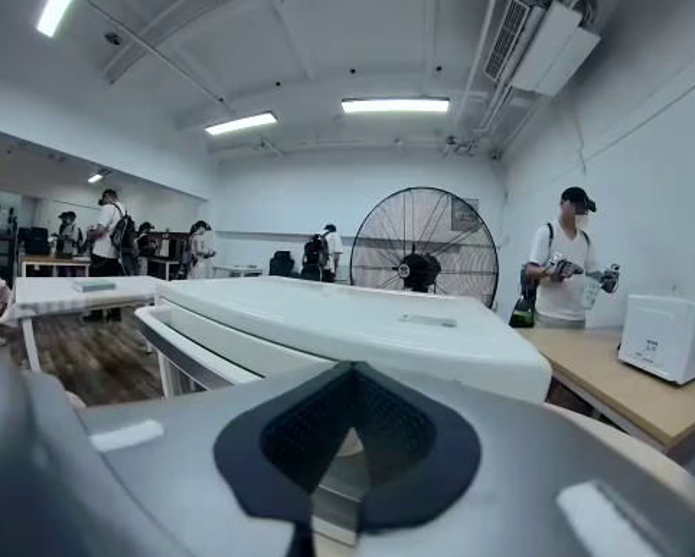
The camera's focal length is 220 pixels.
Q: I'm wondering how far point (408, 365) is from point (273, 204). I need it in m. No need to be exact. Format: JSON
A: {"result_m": 4.5}
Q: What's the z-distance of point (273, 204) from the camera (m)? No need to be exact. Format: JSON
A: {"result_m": 4.1}
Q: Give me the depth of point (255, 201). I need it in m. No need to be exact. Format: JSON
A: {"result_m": 4.2}
